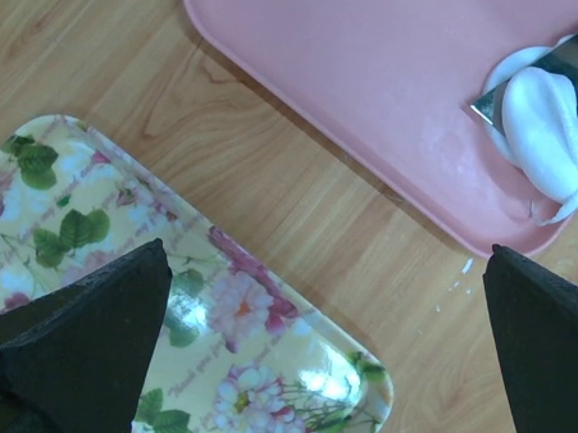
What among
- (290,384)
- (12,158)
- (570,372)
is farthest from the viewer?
(290,384)

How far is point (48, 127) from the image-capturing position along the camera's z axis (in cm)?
24.8

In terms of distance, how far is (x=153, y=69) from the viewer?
0.851 ft

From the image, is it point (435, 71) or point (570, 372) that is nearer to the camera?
point (570, 372)

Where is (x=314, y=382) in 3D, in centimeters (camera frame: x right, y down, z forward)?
(1.3, 8.1, 27.6)

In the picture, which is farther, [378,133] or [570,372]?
[378,133]

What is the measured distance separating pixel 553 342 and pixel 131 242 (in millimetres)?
203

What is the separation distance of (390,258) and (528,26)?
0.135 metres

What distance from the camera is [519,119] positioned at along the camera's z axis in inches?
9.76

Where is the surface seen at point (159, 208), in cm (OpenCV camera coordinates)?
(-6.0, -0.4, 26.3)

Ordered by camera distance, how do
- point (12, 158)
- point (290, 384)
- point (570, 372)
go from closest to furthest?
1. point (570, 372)
2. point (12, 158)
3. point (290, 384)

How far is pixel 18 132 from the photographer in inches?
9.59

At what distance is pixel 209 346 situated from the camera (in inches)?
10.64

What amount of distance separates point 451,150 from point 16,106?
20.5 cm

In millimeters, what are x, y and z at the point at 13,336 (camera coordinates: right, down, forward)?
(-42, 18, 88)

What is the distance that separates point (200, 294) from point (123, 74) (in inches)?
4.25

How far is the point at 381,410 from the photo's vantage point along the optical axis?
26.8 cm

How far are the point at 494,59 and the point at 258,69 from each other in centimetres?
11.7

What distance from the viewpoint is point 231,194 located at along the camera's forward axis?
0.267m

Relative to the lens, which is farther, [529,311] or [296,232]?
[296,232]

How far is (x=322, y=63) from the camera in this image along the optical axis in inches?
10.29

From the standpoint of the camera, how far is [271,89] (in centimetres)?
25.7

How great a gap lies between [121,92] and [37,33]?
45mm
